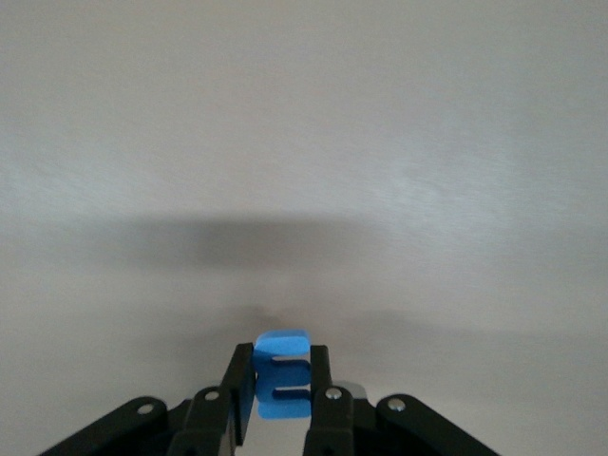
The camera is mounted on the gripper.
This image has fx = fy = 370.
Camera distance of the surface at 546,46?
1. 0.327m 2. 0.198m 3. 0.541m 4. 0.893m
2. 0.198m
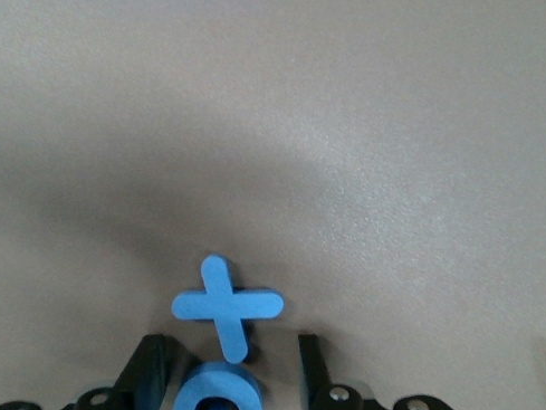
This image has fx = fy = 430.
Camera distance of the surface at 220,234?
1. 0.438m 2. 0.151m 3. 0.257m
2. 0.151m
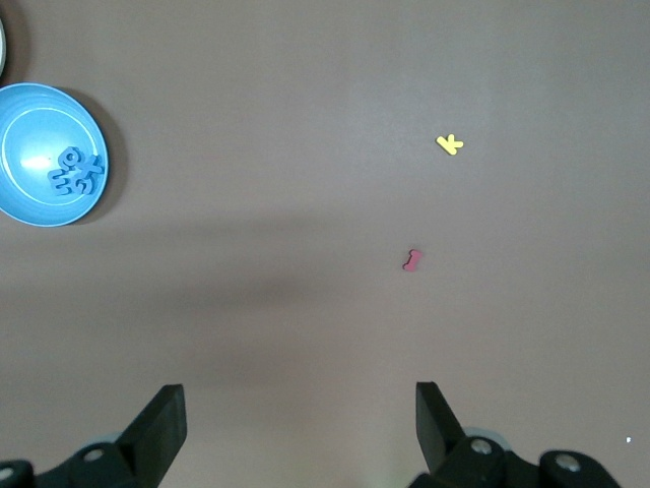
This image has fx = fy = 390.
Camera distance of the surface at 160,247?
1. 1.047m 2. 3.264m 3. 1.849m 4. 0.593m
4. 0.593m
